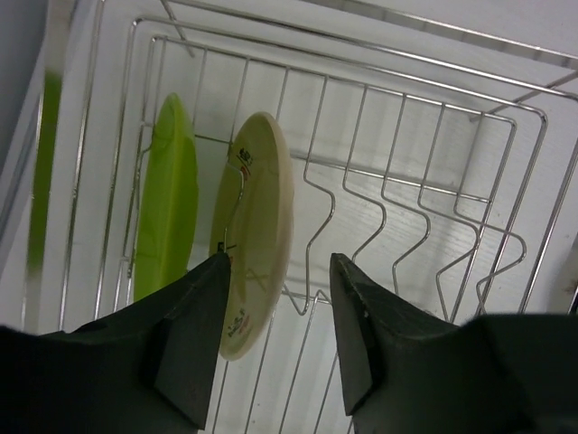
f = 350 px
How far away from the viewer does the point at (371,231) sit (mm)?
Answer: Approximately 307 mm.
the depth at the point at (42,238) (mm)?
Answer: Maybe 308 mm.
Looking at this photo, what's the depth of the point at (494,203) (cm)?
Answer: The depth is 30.4 cm.
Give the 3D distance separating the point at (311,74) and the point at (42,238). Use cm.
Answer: roughly 26.9 cm
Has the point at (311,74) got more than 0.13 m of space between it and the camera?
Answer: Yes.
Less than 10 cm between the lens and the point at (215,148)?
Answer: No.
